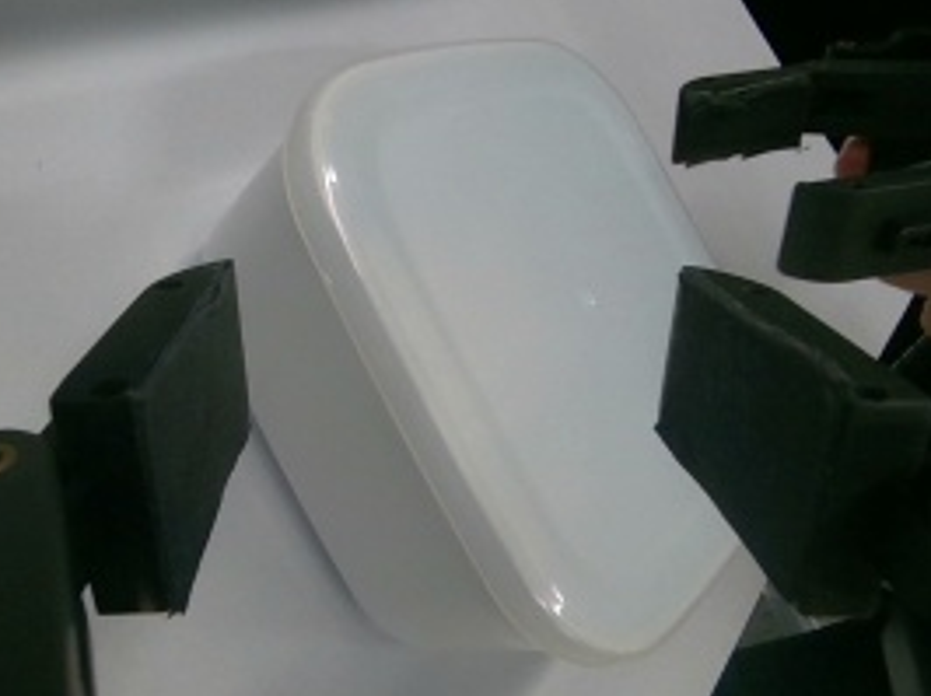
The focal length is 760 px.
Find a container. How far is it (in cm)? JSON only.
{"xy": [488, 271], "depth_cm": 14.6}
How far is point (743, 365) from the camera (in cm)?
8.6
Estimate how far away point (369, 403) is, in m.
0.140
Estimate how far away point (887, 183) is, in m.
0.159
